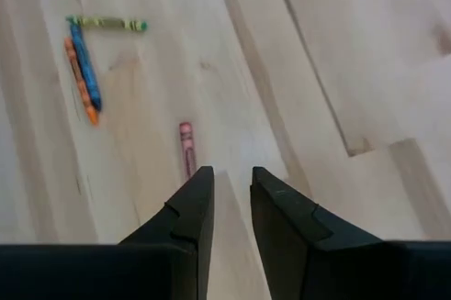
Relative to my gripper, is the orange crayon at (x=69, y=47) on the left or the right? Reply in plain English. To bring the tool in line with the orange crayon at (x=69, y=47), nudge it left.
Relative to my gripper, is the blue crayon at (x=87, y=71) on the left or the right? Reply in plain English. To bring the tool in line with the blue crayon at (x=87, y=71), nudge it left.
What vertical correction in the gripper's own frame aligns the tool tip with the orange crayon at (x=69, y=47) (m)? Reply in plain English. The TCP, moving up or down in the gripper's own frame to center on the orange crayon at (x=69, y=47), needs to go 0.032 metres up.
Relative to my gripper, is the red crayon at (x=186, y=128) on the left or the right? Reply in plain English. To bring the tool in line with the red crayon at (x=186, y=128), nudge it left.
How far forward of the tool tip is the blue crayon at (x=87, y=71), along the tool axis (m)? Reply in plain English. Measured along the approach axis, the fingertips are short of the blue crayon at (x=87, y=71) by 0.184 metres.
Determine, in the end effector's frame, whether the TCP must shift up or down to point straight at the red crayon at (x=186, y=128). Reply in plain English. To aim directly at the red crayon at (x=186, y=128), the end effector must shift, in its own frame, down.
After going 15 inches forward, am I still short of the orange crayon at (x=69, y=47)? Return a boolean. false
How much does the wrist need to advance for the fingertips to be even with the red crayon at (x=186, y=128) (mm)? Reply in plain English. In the gripper's forward direction, the gap from the tips to the red crayon at (x=186, y=128) measures 133 millimetres.
